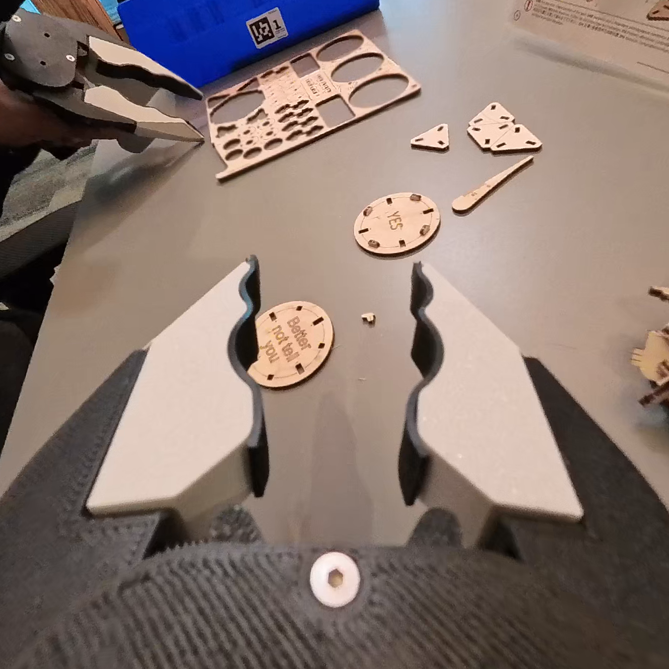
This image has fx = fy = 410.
A string stretched from the grey table at pixel [535, 286] to the tiny wood chip at pixel [369, 318] would measure 0.083 m.
In this image, the depth of the tiny wood chip at pixel [369, 318] is roughly 0.211 m.
Looking through the camera, the grey table at pixel [535, 286] is about 0.195 m away.
The depth of the spot at pixel [399, 112] is 0.312 m.
